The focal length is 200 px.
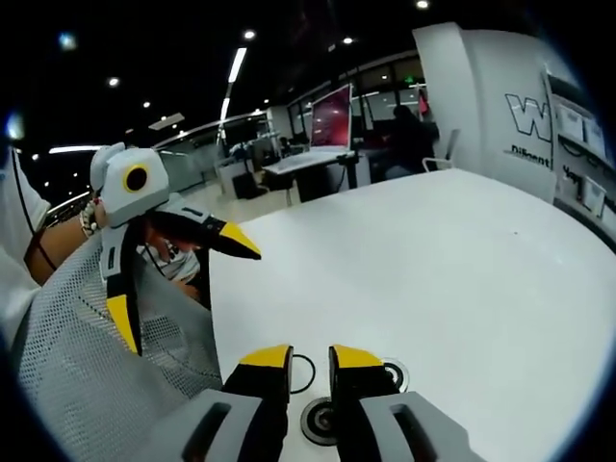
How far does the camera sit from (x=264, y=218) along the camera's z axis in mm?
512

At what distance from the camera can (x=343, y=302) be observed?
239 mm

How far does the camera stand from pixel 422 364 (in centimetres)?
14.9

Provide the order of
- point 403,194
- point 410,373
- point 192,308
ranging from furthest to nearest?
1. point 403,194
2. point 192,308
3. point 410,373

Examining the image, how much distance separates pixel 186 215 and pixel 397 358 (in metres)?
0.25

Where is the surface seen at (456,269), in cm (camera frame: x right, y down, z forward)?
(21.2, 3.5, 24.3)

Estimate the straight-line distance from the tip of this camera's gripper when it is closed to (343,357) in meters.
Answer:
0.04

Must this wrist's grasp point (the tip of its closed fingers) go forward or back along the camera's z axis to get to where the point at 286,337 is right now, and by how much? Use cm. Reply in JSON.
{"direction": "forward", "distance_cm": 8.3}

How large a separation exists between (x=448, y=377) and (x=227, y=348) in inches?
9.21

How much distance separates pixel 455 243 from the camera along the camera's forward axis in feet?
0.95

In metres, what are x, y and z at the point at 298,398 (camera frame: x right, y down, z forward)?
(-0.011, 0.137, 0.145)

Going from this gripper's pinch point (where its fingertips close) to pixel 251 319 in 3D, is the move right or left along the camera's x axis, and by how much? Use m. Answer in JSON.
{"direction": "left", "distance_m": 0.078}

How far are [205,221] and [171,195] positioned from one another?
0.195ft

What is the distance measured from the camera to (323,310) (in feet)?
0.77

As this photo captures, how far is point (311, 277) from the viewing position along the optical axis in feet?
0.95

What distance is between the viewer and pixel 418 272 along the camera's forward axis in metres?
0.26

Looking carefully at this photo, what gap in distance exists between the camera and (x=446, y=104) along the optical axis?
1.23 m

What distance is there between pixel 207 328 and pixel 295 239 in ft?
0.75

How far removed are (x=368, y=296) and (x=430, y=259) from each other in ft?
0.41

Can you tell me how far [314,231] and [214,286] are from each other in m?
0.22

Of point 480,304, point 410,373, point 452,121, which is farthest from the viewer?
point 452,121

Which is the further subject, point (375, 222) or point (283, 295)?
point (375, 222)

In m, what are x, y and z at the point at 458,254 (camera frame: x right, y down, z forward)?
(0.237, 0.015, 0.267)

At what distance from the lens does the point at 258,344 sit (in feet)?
0.67

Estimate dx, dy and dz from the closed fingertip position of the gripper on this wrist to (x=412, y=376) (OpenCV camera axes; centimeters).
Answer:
(8.8, 5.8, 1.6)

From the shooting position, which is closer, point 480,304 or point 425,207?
point 480,304

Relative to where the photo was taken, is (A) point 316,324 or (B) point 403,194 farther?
(B) point 403,194
